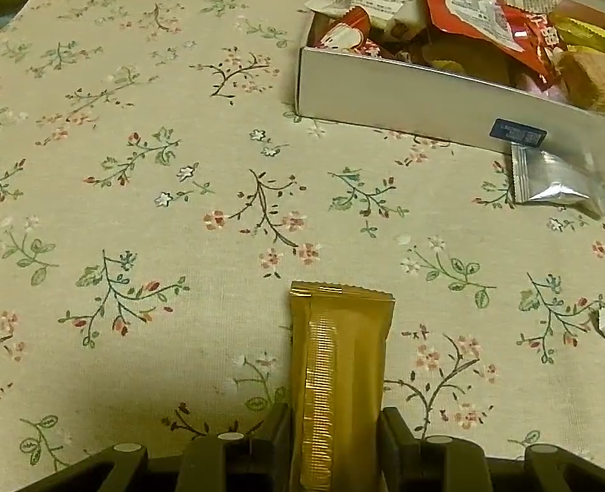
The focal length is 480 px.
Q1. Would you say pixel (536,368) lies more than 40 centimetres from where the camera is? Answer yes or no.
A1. no

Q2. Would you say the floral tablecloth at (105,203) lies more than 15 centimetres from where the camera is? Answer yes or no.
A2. yes

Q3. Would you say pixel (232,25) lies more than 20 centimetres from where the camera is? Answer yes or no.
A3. yes

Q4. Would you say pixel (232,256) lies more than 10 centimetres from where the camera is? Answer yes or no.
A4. yes

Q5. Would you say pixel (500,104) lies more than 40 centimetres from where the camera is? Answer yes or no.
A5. no

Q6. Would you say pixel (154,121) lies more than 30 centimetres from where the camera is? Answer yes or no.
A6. no

